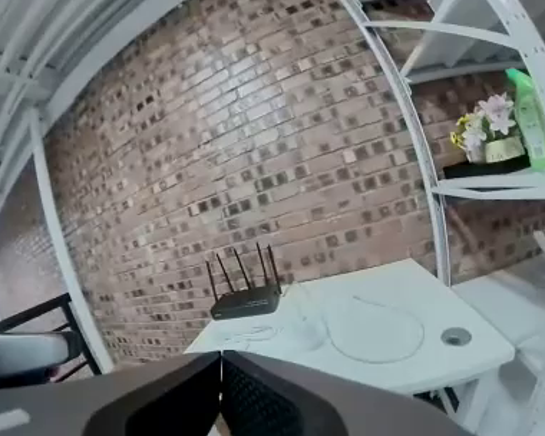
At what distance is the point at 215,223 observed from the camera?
3.189 ft

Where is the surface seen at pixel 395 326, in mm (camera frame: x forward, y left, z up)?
(459, -301, -244)

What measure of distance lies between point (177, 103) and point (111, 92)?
546mm

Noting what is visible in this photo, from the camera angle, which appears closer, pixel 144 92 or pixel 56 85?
pixel 144 92

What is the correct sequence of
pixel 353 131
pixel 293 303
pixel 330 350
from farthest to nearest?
pixel 353 131 → pixel 293 303 → pixel 330 350

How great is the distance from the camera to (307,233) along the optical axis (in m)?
0.900

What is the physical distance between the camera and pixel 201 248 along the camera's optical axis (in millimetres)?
1001

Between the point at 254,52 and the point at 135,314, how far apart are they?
1635 mm

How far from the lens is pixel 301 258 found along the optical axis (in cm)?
91.4

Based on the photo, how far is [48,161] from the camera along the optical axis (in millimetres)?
1212

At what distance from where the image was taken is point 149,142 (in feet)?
3.275

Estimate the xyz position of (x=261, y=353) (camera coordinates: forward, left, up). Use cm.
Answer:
(48.2, 1.6, -33.9)

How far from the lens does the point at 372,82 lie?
791 millimetres

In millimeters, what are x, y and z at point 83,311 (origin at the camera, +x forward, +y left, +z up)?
(1077, 1328, -651)

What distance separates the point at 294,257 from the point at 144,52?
1.366 metres

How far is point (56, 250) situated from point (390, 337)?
1.866 meters

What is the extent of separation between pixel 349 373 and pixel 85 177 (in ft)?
5.602

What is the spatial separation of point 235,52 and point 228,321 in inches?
44.90

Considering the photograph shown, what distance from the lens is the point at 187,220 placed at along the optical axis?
1000mm

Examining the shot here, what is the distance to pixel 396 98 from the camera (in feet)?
2.560

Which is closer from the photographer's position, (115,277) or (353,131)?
(353,131)

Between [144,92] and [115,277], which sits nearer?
[144,92]

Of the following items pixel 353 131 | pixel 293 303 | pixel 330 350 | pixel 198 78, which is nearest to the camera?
pixel 330 350
